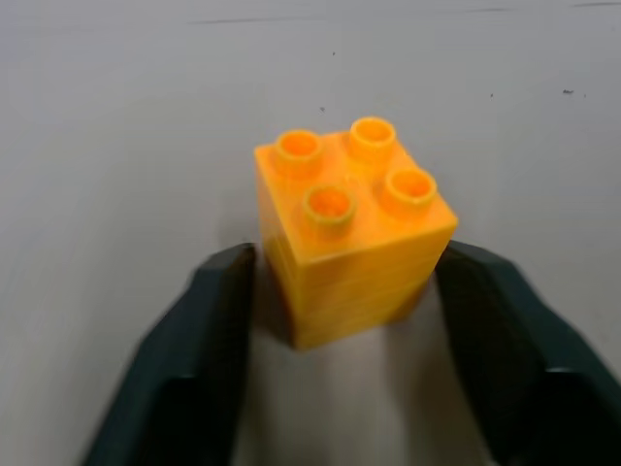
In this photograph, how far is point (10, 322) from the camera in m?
0.09

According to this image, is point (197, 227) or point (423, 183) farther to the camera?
point (197, 227)

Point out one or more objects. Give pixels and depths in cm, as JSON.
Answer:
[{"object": "yellow-orange cube", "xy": [347, 224], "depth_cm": 6.8}]

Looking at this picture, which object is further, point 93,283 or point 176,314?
point 93,283

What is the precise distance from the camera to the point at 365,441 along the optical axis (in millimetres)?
78

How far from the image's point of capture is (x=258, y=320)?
0.09 metres

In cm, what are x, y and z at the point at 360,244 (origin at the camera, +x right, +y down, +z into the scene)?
(0.9, 0.2, 6.8)

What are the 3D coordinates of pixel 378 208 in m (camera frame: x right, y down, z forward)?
(0.013, -0.005, 0.074)

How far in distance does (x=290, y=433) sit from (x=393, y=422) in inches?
0.86

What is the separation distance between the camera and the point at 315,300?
76mm

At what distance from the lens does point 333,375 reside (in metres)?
0.09

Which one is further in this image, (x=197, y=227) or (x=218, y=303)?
(x=197, y=227)

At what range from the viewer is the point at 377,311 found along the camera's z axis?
87mm

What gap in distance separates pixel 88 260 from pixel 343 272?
0.232 ft

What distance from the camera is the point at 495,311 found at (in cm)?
7.1

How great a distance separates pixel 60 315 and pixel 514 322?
99 mm

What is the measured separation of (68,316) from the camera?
0.297ft

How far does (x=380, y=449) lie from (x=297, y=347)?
0.090 ft
